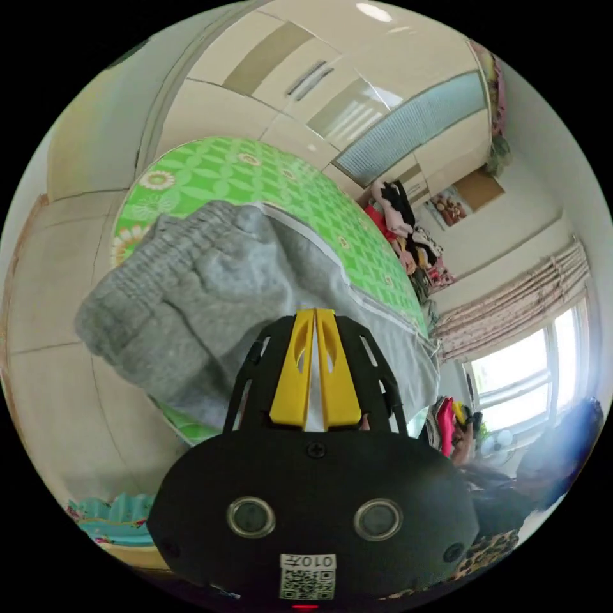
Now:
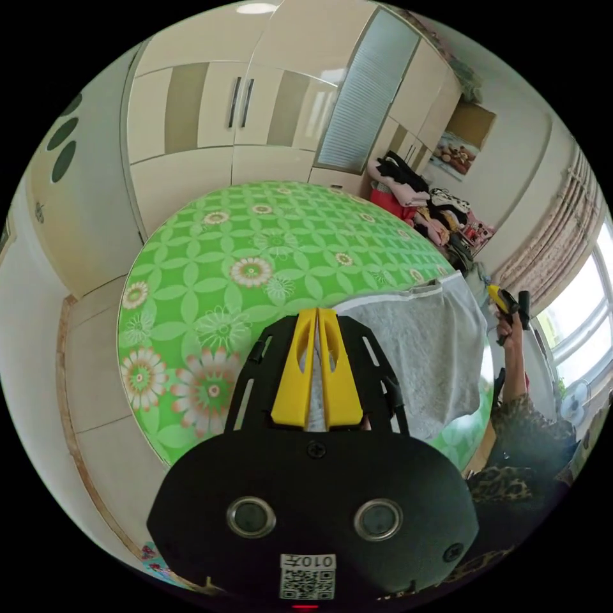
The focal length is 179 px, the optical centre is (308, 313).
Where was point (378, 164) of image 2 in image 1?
[383, 187]
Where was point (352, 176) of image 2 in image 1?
[357, 186]
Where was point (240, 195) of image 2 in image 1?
[271, 154]
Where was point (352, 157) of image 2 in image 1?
[365, 171]
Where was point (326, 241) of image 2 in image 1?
[334, 224]
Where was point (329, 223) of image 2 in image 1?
[337, 212]
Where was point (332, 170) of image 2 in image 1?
[343, 173]
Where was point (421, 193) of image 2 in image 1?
[407, 225]
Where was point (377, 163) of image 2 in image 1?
[382, 186]
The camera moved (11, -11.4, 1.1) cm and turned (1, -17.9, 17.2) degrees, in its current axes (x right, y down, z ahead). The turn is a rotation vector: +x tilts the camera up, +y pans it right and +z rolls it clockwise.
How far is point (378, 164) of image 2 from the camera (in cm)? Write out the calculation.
Same point in image 1: (383, 187)
Lens distortion: too large to triangulate
Estimated depth ≈ 106.8 cm
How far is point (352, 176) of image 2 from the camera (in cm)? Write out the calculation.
Same point in image 1: (357, 186)
Lens distortion: too large to triangulate
Estimated depth ≈ 118.8 cm
